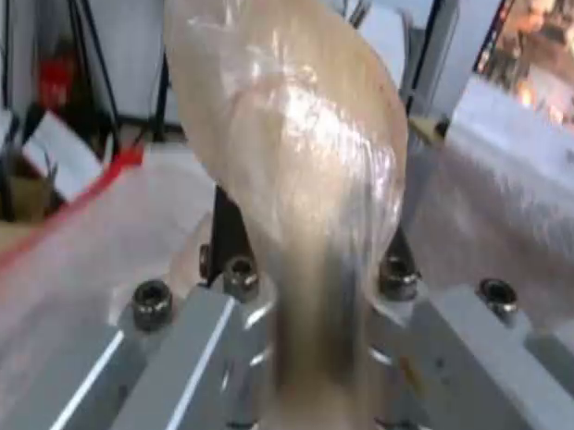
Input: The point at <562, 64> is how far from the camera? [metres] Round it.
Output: 1.16 m
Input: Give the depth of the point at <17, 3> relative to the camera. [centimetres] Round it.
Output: 161 cm
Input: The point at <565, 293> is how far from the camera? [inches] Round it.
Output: 12 in
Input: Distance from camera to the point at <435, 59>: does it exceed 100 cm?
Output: yes
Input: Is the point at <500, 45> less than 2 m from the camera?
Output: yes
